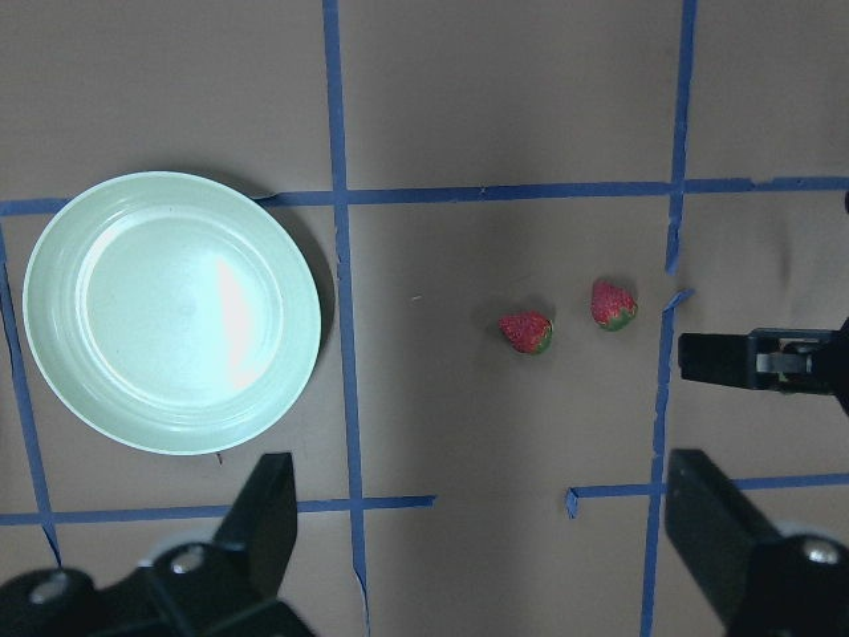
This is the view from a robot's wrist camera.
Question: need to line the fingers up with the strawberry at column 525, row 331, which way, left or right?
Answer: right

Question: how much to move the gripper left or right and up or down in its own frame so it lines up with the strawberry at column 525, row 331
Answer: right 4.6 centimeters, down 2.8 centimeters

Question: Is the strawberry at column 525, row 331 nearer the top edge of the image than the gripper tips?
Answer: yes

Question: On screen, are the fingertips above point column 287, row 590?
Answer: yes

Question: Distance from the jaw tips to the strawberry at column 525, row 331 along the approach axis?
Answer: 27.5 centimeters

